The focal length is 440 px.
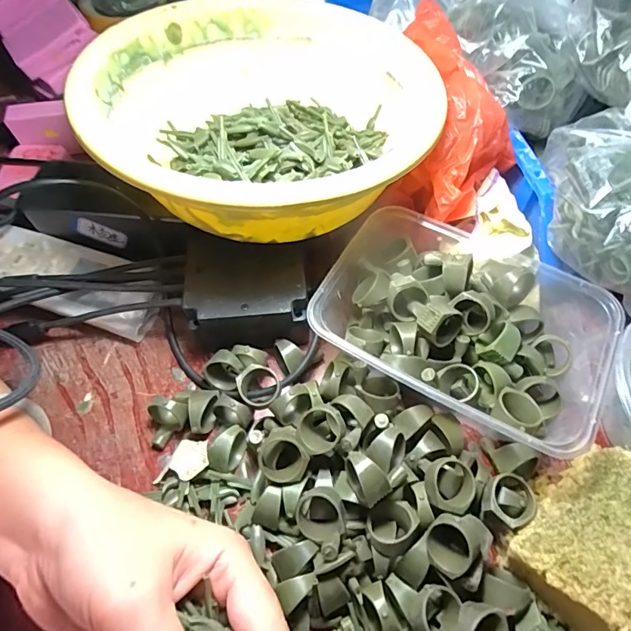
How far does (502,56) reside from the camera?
29.3cm

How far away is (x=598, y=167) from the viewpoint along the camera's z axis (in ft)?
0.81

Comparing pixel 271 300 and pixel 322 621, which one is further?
pixel 271 300

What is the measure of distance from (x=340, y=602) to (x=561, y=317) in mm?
242

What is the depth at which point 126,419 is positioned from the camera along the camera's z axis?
0.982 feet

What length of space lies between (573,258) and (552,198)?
4.2cm

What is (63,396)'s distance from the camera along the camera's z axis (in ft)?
1.01

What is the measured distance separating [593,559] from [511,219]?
0.20 meters

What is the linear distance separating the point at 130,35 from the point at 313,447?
30.5cm

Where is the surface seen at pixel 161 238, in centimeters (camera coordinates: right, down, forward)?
(-11.3, -5.8, 33.2)

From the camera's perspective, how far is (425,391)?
0.772 ft

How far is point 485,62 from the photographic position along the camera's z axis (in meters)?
0.29

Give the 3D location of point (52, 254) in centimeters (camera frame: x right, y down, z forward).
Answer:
(-19.2, -4.6, 33.7)

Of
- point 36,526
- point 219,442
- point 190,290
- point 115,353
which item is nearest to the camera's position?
point 36,526

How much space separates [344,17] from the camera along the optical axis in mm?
337

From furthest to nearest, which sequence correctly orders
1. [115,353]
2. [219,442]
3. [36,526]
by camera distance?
[115,353] → [219,442] → [36,526]

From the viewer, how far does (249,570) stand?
0.20 m

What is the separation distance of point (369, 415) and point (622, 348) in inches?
5.82

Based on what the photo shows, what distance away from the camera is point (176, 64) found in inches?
13.62

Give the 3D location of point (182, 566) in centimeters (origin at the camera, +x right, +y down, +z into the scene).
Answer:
(-5.5, 10.5, 19.4)

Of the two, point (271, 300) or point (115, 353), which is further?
point (115, 353)

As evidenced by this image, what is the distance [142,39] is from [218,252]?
6.52 inches
